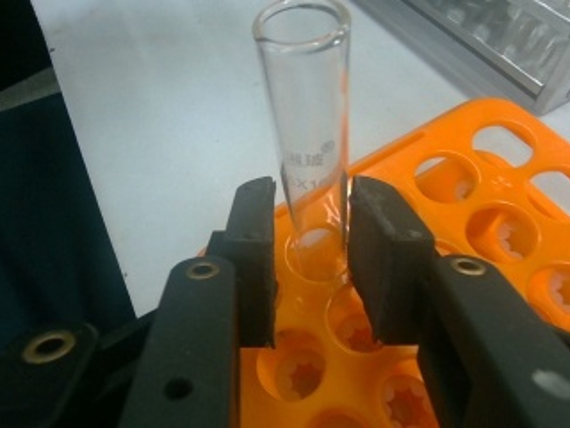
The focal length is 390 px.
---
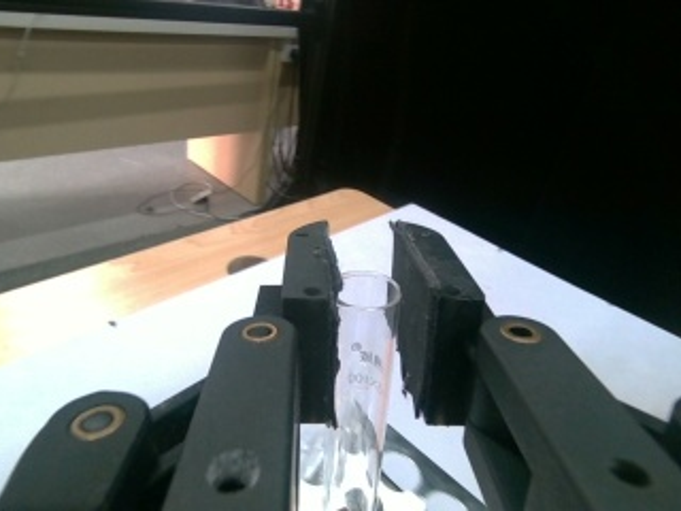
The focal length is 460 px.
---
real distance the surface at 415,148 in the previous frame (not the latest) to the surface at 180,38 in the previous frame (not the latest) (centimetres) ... 19.4
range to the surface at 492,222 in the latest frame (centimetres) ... 122.0
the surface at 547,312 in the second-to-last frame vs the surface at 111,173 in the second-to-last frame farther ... surface at 111,173 in the second-to-last frame
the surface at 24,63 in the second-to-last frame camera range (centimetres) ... 118.2
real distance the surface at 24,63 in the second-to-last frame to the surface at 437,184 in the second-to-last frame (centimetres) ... 143.5
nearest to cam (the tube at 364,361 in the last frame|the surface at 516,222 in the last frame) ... tube at 364,361 in the last frame
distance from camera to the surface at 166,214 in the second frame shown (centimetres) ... 178.5
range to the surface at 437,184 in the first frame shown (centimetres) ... 12.1
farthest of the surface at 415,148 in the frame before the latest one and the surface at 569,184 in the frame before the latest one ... surface at 569,184 in the frame before the latest one
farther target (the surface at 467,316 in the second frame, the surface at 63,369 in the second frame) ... surface at 63,369 in the second frame
